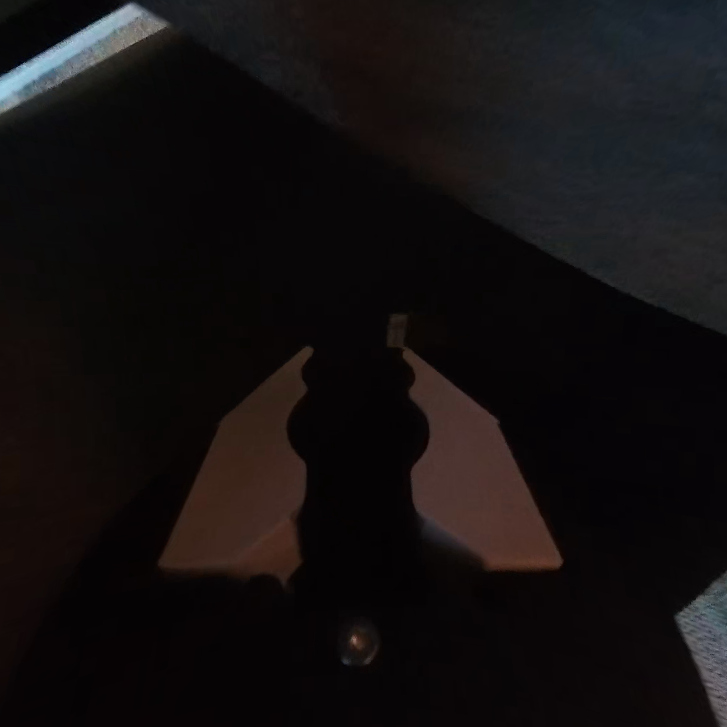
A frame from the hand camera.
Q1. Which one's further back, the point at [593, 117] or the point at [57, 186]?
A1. Looks like the point at [57, 186].

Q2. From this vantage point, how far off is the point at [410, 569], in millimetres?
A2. Its depth is about 126 mm.

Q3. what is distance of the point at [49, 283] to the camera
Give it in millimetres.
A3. I'd estimate 148 mm.

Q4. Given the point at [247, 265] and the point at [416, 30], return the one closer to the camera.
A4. I'd say the point at [416, 30].

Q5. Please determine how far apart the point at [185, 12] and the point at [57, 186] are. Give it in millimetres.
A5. It's about 98 mm.

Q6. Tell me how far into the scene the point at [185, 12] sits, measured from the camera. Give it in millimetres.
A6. 102 mm.

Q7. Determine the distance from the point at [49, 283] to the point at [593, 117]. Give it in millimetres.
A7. The distance is about 192 mm.

